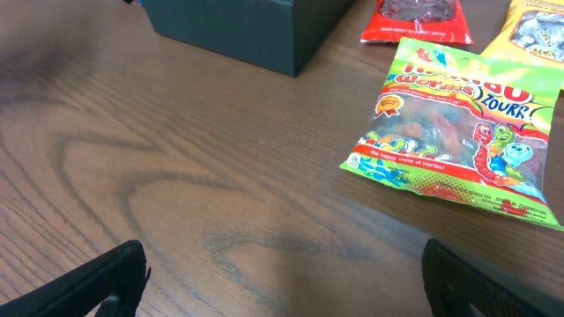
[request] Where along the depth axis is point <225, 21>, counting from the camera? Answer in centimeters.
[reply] Approximately 28.9 cm.
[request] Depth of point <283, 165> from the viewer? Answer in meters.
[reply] Approximately 0.241 m.
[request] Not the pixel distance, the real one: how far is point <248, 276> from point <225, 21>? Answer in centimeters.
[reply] Approximately 24.1 cm.
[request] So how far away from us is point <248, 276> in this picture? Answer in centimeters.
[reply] Approximately 19.2 cm.
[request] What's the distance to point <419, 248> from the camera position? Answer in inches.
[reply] Approximately 7.7 in.
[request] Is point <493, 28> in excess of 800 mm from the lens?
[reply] Nope.
